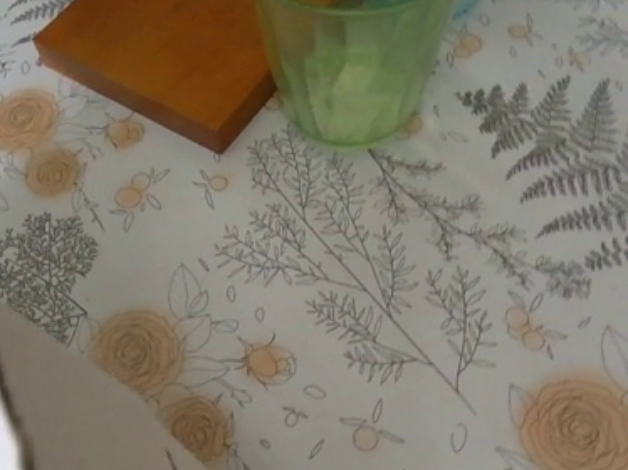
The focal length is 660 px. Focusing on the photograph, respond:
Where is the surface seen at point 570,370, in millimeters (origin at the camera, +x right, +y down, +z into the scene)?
(96, 51, 254)

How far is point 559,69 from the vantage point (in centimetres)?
33.0

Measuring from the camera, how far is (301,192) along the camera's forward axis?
11.74 inches

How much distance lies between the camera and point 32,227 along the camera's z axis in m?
0.293

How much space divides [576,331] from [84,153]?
233 millimetres

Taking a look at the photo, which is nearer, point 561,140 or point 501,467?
point 501,467

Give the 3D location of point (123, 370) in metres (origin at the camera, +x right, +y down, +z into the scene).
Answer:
(-0.077, 0.055, 0.257)

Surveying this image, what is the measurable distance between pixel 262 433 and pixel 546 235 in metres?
0.144

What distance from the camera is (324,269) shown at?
27.8 centimetres

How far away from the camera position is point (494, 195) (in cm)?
29.5

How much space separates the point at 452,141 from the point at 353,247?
0.072 meters

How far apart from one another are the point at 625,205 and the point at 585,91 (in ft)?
0.210

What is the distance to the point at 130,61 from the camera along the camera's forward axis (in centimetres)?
31.9

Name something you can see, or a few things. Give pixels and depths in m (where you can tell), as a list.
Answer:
- cup (356, 0)
- block (170, 26): 0.330 m

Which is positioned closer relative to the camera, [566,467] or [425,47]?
[566,467]

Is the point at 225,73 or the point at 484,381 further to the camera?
the point at 225,73

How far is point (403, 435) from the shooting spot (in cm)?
24.2

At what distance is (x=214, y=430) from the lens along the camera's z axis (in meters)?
0.244
